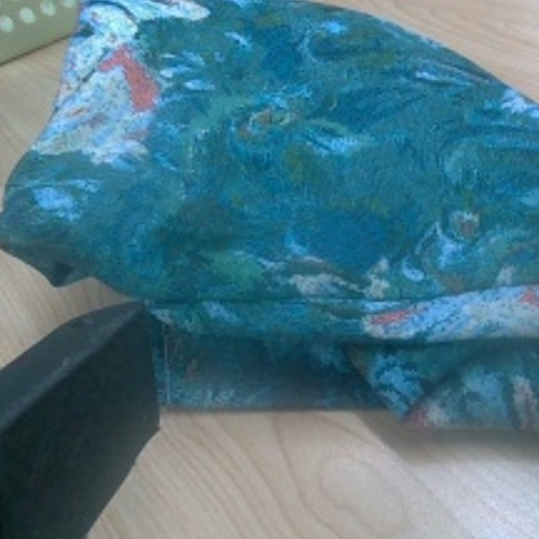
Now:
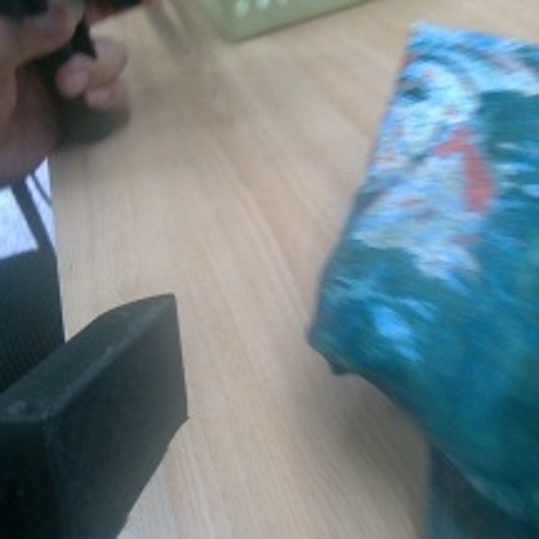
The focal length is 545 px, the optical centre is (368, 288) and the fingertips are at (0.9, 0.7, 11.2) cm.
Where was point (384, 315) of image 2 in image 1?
[47, 193]
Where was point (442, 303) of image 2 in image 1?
[107, 178]
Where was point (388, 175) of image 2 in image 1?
[64, 100]
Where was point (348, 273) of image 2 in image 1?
[25, 178]
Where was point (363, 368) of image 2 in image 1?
[31, 238]
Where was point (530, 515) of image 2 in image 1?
[206, 325]
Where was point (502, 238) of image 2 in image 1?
[167, 126]
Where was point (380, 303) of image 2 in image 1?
[45, 186]
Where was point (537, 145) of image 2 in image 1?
[195, 54]
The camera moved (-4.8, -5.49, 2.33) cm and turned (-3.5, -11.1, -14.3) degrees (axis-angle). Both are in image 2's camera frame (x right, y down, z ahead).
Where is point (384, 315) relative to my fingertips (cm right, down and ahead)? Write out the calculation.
In image 1: (47, 193)
Lens distortion: small
Without the rotation = (47, 193) rotated by (3.5, 11.1, 14.3) degrees = (205, 109)
Shift in y = 109 − 315 = -206 px
Pixels from centre = 109 − 288 = -179 px
Depth = (focal length × move down − pixels from centre × move ahead) / shift = (545 × (-5.49) − (-179) × 2.33) / (-206) = (-2992.05 − (-417.07)) / (-206) = -2574.98 / (-206) = 12.5 cm
Right of the camera = (x − centre x) × depth / focal length = (384 − 368) × 12.5 / 545 = 0.4 cm
Down from the camera = (y − centre y) × depth / focal length = (315 − 288) × 12.5 / 545 = 0.6 cm
From the fingertips = (right, down, depth) − fingertips = (0.4, 0.6, 12.5) − (0.9, 0.7, 11.2) = (-0.5, -0.1, 1.3) cm
Between the fingers? maybe
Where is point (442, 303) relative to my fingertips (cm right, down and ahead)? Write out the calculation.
In image 1: (107, 178)
Lens distortion: small
Without the rotation = (107, 178) rotated by (3.5, 11.1, 14.3) degrees = (260, 106)
Shift in y = 106 − 303 = -197 px
Pixels from centre = 106 − 288 = -182 px
Depth = (focal length × move down − pixels from centre × move ahead) / shift = (545 × (-5.49) − (-182) × 2.33) / (-197) = (-2992.05 − (-424.06)) / (-197) = -2567.99 / (-197) = 13.0 cm
Right of the camera = (x − centre x) × depth / focal length = (442 − 368) × 13.0 / 545 = 1.8 cm
Down from the camera = (y − centre y) × depth / focal length = (303 − 288) × 13.0 / 545 = 0.4 cm
From the fingertips = (right, down, depth) − fingertips = (1.8, 0.4, 13.0) − (0.9, 0.7, 11.2) = (0.9, -0.3, 1.8) cm
Between the fingers? no
